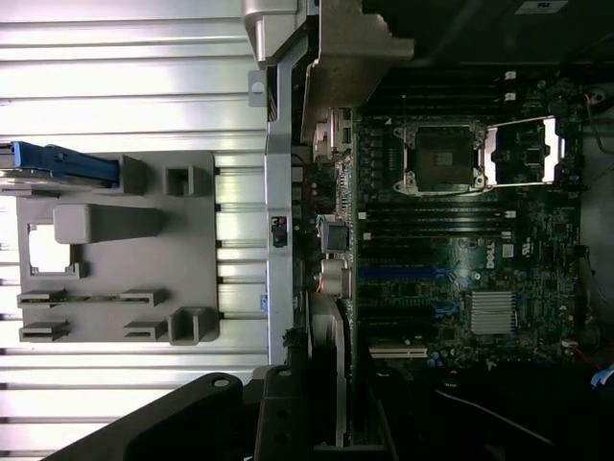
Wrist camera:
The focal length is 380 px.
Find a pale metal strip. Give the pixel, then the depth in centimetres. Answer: [341, 384], 12 cm
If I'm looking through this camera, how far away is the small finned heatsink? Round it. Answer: 39 cm
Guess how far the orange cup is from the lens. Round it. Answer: I can't see the orange cup here.
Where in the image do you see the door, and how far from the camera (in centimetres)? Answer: I don't see any door in this image.
